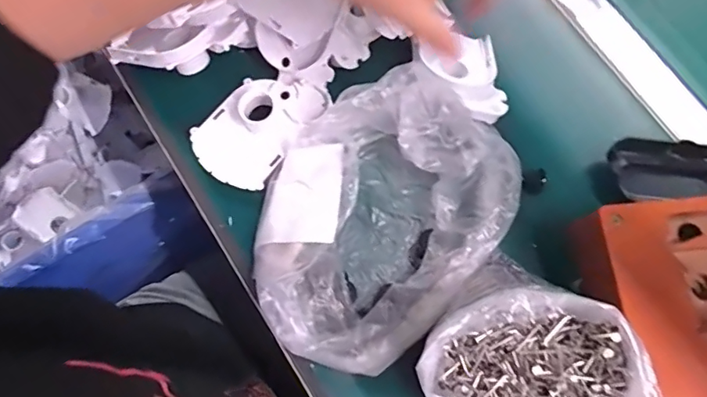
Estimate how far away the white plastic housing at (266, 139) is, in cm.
38.6
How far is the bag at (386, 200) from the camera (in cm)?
35.9
